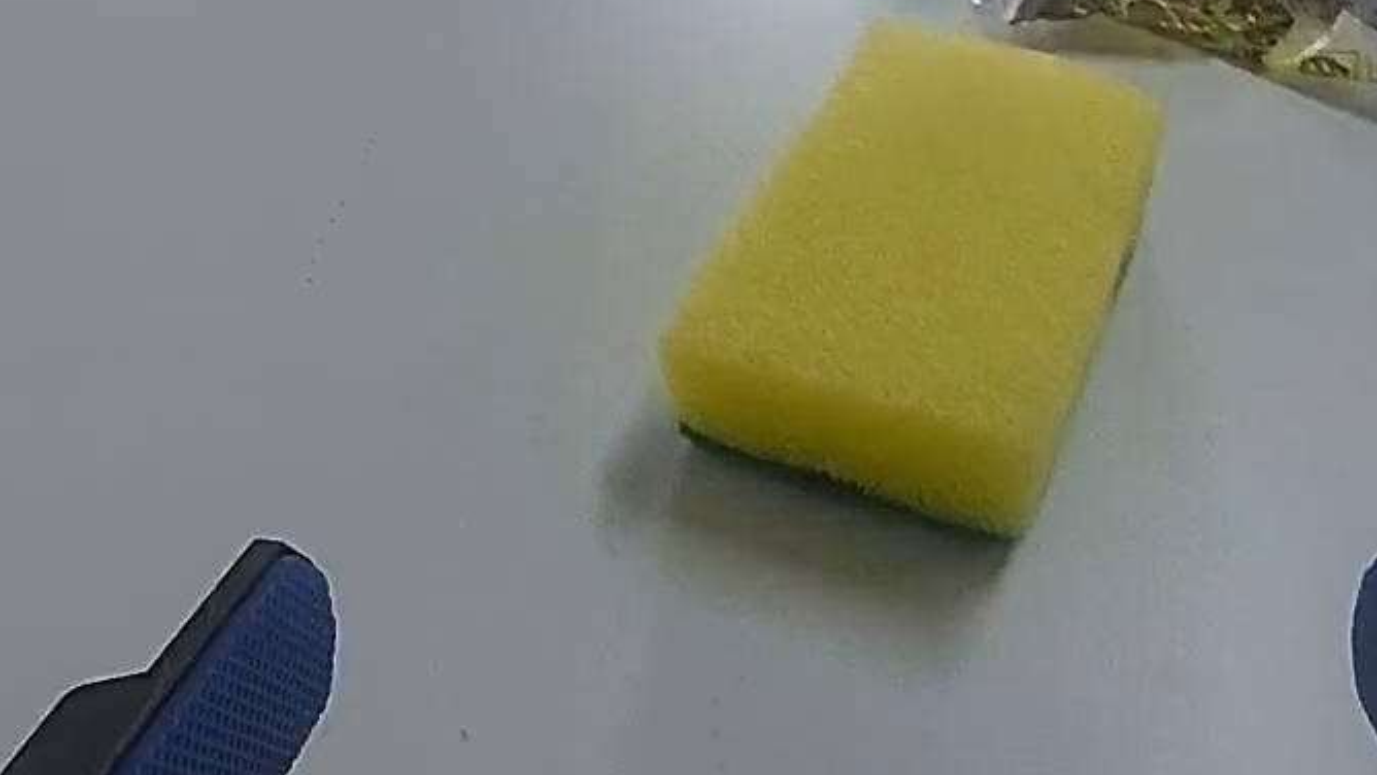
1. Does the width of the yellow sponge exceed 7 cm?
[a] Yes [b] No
b
